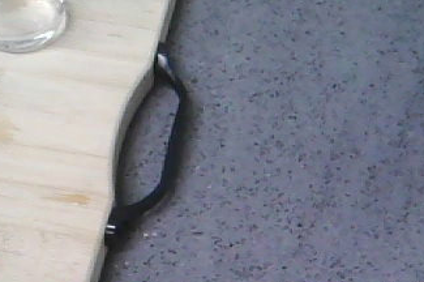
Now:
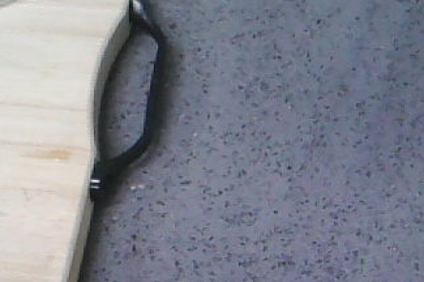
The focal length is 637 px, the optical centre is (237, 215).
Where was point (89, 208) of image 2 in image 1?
[103, 253]
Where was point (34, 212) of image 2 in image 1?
[50, 253]
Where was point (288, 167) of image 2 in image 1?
[299, 225]
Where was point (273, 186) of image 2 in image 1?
[283, 242]
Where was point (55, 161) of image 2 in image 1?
[74, 204]
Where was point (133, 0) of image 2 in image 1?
[159, 55]
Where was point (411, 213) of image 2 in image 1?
[416, 278]
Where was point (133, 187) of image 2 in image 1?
[146, 234]
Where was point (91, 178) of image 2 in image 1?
[108, 223]
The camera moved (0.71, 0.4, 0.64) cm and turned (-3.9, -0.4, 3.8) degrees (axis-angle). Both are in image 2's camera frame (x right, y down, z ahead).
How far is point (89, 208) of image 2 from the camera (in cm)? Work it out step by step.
Match in image 1: (103, 253)
Lens distortion: small
Without the rotation = (103, 253) rotated by (3.9, 0.4, -3.8) degrees = (109, 218)
Disparity in x = 109 - 89 = 20 px
Pixels from centre = 109 - 237 = -128 px
Depth = (focal length * move right - pixels from centre * move ahead) / disparity = (637 * 0.71 - (-128) * 0.64) / 20 = (452.27 - (-81.92)) / 20 = 534.19 / 20 = 26.7 cm
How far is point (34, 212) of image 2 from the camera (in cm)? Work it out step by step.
Match in image 1: (50, 253)
Lens distortion: small
Without the rotation = (50, 253) rotated by (3.9, 0.4, -3.8) degrees = (57, 222)
Disparity in x = 57 - 34 = 23 px
Pixels from centre = 57 - 237 = -180 px
Depth = (focal length * move right - pixels from centre * move ahead) / disparity = (637 * 0.71 - (-180) * 0.64) / 23 = (452.27 - (-115.2)) / 23 = 567.47 / 23 = 24.7 cm
